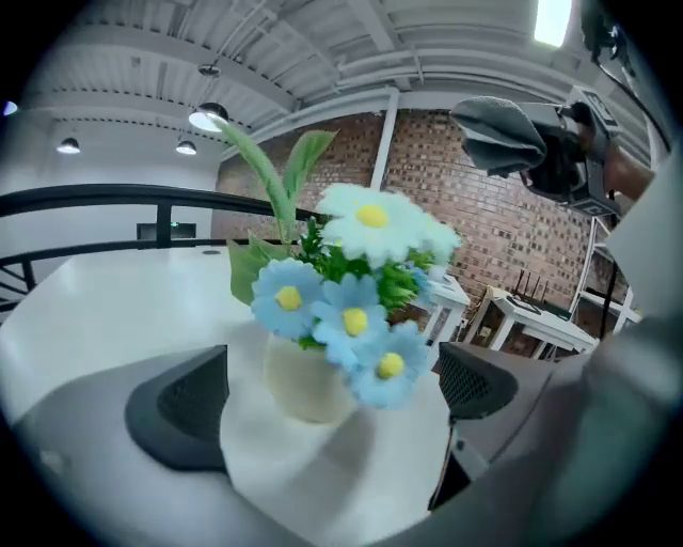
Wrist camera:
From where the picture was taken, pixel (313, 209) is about 2040 millimetres away.
